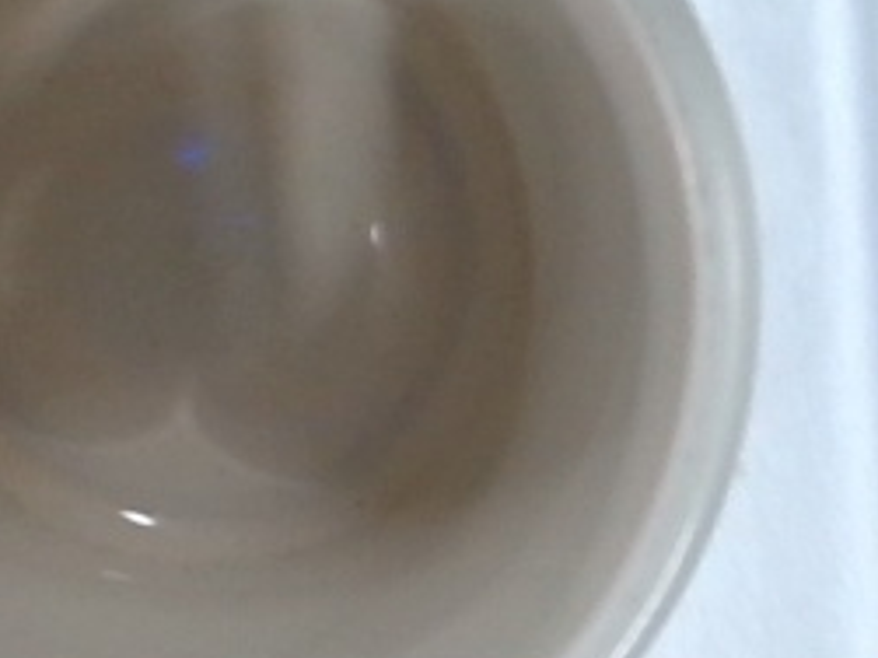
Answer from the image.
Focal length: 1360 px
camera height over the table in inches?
around 13.1 inches
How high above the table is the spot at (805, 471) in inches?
around 0.0 inches
